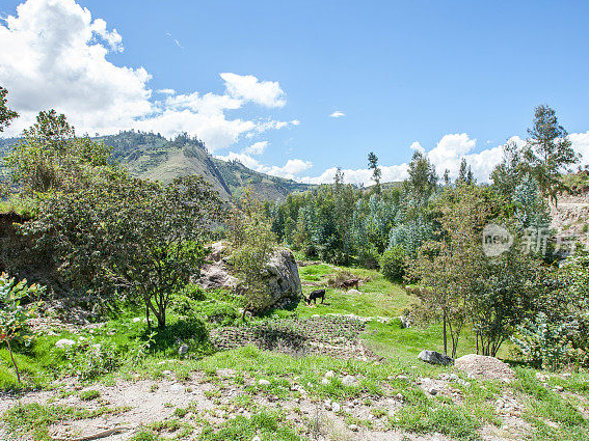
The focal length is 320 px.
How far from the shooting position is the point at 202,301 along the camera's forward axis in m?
18.0

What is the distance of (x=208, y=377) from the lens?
7723mm

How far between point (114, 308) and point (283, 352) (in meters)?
8.24

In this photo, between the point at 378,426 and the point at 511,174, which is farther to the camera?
the point at 511,174

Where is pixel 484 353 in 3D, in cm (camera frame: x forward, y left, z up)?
(1403, -850, -601)

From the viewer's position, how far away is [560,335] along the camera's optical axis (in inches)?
457

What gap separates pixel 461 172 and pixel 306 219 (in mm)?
39604

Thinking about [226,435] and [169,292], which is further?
[169,292]

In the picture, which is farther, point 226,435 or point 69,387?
point 69,387

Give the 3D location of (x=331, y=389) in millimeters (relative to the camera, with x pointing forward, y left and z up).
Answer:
(6995, -836, -3817)

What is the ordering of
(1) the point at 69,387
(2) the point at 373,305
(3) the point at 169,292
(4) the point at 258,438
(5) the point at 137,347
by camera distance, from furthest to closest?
(2) the point at 373,305 > (3) the point at 169,292 > (5) the point at 137,347 > (1) the point at 69,387 > (4) the point at 258,438

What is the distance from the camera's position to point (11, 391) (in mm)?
6681

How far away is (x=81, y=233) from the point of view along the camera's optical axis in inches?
503

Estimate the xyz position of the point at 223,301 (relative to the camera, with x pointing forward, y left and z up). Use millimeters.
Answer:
(18462, 4080, -4772)

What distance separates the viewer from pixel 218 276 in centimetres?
2051

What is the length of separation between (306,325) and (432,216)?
113 ft

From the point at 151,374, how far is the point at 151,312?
763cm

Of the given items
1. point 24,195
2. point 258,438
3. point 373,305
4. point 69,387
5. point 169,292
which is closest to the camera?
point 258,438

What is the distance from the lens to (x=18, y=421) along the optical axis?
5330mm

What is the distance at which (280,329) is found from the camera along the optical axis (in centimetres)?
1427

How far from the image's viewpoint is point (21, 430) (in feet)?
16.8

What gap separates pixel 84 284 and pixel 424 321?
50.0 ft

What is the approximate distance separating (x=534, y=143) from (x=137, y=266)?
5020 centimetres
